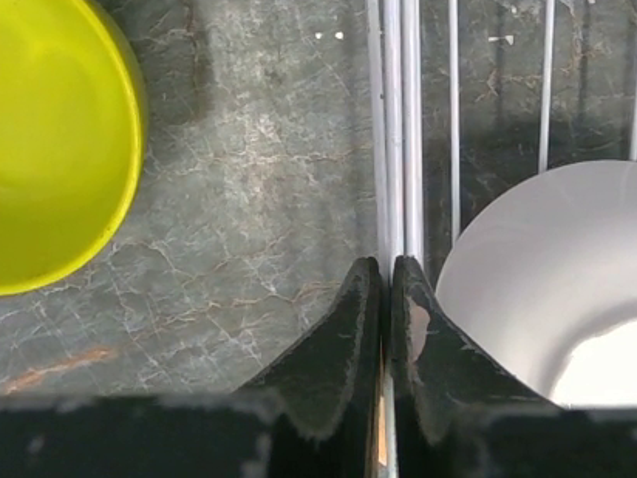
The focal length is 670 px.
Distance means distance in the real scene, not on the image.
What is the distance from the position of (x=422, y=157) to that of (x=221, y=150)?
76 millimetres

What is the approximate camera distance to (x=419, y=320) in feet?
0.344

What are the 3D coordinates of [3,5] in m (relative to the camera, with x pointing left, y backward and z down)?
(0.105, -0.233, -0.079)

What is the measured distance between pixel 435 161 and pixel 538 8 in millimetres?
67

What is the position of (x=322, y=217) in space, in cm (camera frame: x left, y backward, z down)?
(-0.2, -26.2, -0.9)

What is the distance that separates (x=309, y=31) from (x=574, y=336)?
13.7 cm

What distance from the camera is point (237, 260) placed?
27.3cm

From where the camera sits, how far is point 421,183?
0.795 feet

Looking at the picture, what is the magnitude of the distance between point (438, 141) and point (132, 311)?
0.143m

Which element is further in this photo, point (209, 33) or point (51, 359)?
point (51, 359)

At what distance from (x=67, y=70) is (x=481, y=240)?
15.5cm

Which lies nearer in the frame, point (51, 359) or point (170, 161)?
point (170, 161)

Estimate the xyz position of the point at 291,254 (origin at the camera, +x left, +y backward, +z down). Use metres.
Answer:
(0.010, -0.270, 0.006)

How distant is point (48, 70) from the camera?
241mm

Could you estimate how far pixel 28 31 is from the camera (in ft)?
0.775

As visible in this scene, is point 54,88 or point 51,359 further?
point 51,359

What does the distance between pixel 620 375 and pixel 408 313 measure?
99mm

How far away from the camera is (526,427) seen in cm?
3.3

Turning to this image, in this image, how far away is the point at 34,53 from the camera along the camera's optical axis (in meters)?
0.239

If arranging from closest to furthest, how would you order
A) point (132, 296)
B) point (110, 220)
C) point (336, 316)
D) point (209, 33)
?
1. point (336, 316)
2. point (110, 220)
3. point (209, 33)
4. point (132, 296)

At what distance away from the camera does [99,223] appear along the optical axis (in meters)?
0.222

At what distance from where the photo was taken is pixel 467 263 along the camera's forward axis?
205 mm

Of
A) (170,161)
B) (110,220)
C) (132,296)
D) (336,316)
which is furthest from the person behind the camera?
(132,296)
